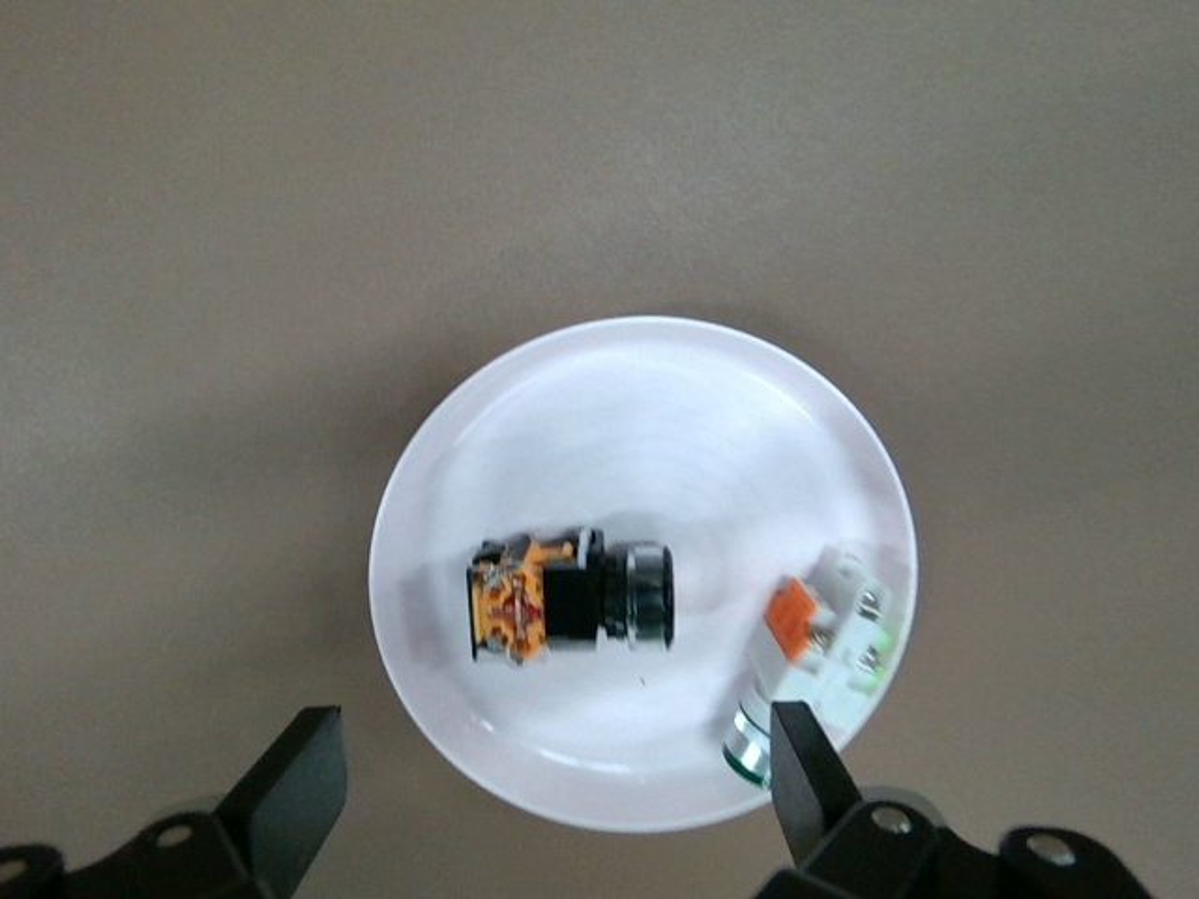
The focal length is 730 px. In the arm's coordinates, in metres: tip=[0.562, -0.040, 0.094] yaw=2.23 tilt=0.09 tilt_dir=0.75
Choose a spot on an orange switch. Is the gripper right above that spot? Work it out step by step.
Orange switch: pixel (561, 594)
Where the gripper would land: (565, 596)
Gap right in the image ≈ -0.001 m
Gap up in the image ≈ 0.001 m
Image right, in the arm's axes = (cos(yaw), sin(yaw)) = (cos(2.23), sin(2.23)) = (-0.612, 0.790)
Image up, in the arm's axes = (-sin(yaw), cos(yaw)) = (-0.790, -0.612)
Move = gap right × image right + gap up × image up = -0.001 × (-0.612, 0.790) + 0.001 × (-0.790, -0.612) = (0.000, -0.001) m
New position = tip + move = (0.562, -0.040) + (0.000, -0.001) = (0.562, -0.041) m
Length of the move = √(0.000² + (-0.001)²) = 0.001 m
Lined up (within 0.02 m)? 0.001 < 0.02, so yes
